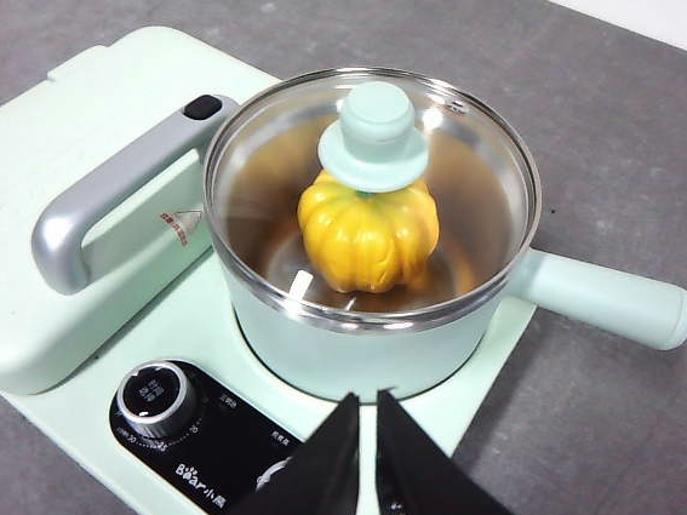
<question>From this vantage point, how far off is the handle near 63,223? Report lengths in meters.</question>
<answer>Estimated at 0.259 meters.</answer>
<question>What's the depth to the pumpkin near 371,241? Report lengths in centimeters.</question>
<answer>About 28.8 centimeters from the camera.</answer>
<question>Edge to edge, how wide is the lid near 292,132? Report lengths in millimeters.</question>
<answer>About 153 millimeters, judging by the image.</answer>
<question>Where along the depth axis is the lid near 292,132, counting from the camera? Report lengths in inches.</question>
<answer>Around 11.7 inches.</answer>
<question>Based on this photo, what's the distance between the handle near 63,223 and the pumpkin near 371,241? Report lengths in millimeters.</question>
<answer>My estimate is 148 millimeters.</answer>
